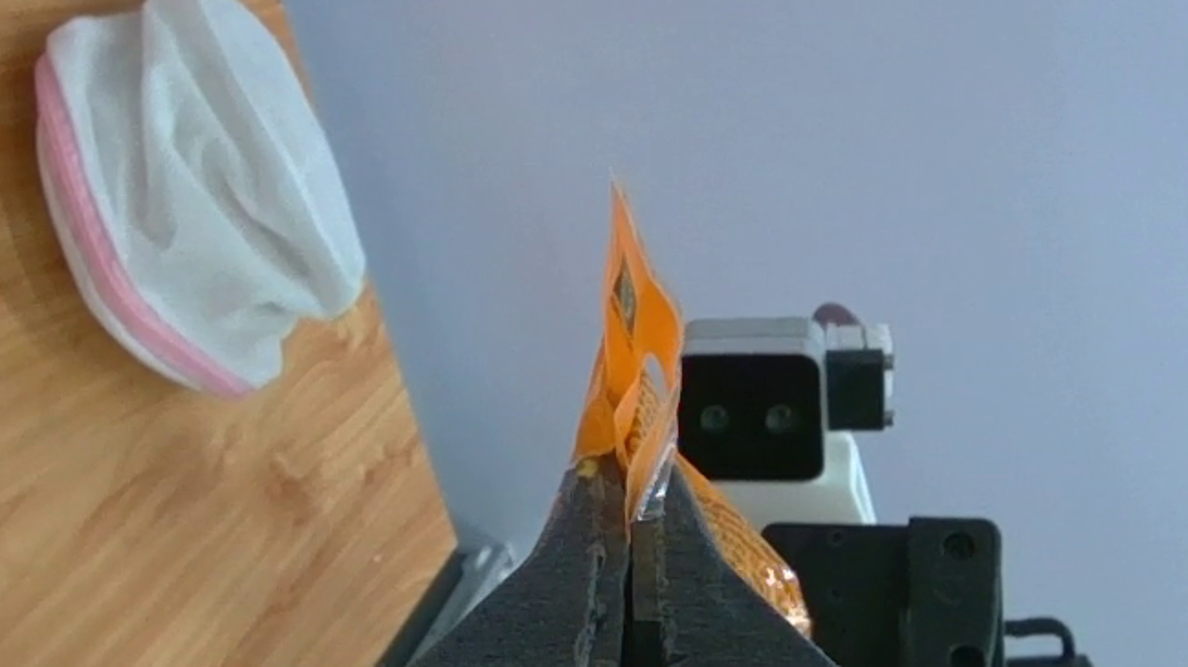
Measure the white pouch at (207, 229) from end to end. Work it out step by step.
Actual size ≈ 16.5 cm
Endpoints: (126, 13), (265, 382)
Size in pixels = √((265 − 126)² + (382 − 13)²) = 394 px
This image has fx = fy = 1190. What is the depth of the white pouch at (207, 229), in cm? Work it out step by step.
Depth = focal length × actual size / size in pixels = 1190 × 16.5 / 394 = 49.8 cm
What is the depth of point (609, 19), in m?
0.709
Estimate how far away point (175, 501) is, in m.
0.505
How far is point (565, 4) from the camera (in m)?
0.710
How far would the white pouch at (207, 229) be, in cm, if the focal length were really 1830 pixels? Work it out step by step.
Depth = focal length × actual size / size in pixels = 1830 × 16.5 / 394 = 76.6 cm
